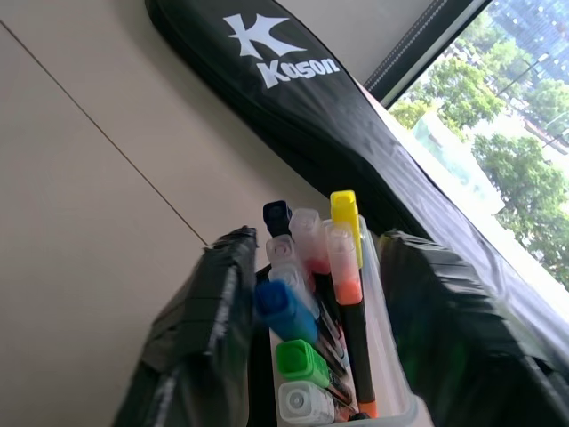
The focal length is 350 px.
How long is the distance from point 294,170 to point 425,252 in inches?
9.48

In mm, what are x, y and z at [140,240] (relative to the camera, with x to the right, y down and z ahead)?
(-83, 16, 207)

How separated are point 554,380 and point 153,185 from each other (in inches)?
8.89

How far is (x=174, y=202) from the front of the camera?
23.5cm

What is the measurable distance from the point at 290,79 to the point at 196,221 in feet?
0.569

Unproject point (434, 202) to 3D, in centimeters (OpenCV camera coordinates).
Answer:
(14.8, -1.1, 33.5)

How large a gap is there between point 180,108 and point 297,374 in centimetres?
25.1

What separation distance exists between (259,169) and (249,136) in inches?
1.53

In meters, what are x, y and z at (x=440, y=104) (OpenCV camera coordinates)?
(0.452, -0.308, 0.983)

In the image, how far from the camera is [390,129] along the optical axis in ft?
1.304

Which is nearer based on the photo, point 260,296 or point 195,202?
point 260,296

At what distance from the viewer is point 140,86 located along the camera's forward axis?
0.931ft

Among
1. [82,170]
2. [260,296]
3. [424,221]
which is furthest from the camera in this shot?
[424,221]

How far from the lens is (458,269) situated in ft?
0.235

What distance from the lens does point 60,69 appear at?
250mm

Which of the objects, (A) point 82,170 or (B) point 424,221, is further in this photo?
(B) point 424,221

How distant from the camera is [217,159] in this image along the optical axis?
282mm

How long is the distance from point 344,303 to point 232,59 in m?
0.259

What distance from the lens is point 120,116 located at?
25.5 cm

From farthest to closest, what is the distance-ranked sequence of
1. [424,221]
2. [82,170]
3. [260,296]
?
[424,221] → [82,170] → [260,296]

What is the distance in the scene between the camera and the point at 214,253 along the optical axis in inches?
3.34

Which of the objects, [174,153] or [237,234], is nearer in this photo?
[237,234]

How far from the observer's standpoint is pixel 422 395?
0.075m
